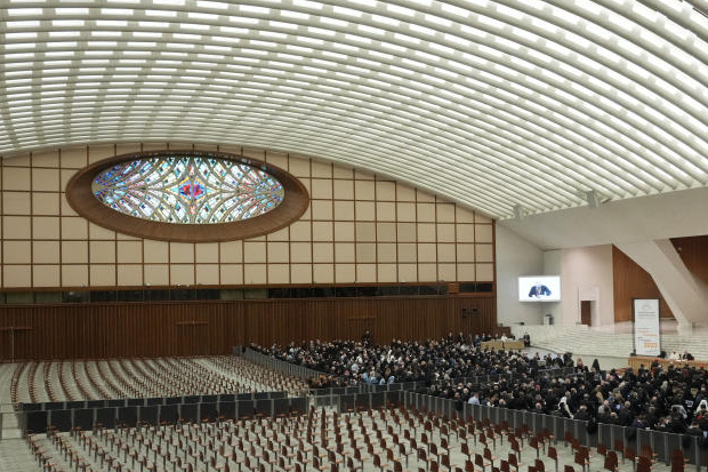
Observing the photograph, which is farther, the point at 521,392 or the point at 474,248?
the point at 474,248

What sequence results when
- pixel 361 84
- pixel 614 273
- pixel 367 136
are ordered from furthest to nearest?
pixel 614 273, pixel 367 136, pixel 361 84

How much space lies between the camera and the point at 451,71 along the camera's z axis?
24.6 m

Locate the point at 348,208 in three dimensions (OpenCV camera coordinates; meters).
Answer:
(-0.28, -1.56, 41.32)

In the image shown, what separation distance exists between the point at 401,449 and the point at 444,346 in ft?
64.7

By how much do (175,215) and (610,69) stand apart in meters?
25.5

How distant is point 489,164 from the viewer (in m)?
34.8

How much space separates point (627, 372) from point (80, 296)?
28099 millimetres

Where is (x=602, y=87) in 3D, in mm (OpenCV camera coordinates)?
(8094, -4816, 23058)

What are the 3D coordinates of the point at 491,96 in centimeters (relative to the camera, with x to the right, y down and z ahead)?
(516, -518, 2661)

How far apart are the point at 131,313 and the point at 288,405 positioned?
20323 mm

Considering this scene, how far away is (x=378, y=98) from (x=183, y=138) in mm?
13471

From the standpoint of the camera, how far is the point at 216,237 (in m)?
39.2

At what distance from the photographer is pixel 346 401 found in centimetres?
2097

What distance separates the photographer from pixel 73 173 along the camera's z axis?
123 feet

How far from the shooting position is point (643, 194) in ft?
99.1

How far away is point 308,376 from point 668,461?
15.0 meters

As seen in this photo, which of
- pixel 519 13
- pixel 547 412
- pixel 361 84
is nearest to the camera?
pixel 547 412

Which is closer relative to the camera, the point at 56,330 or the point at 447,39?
the point at 447,39

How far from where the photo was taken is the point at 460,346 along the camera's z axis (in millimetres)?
33952

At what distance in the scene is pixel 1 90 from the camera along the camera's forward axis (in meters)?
27.3

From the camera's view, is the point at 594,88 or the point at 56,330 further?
the point at 56,330

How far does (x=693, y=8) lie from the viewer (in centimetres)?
1772
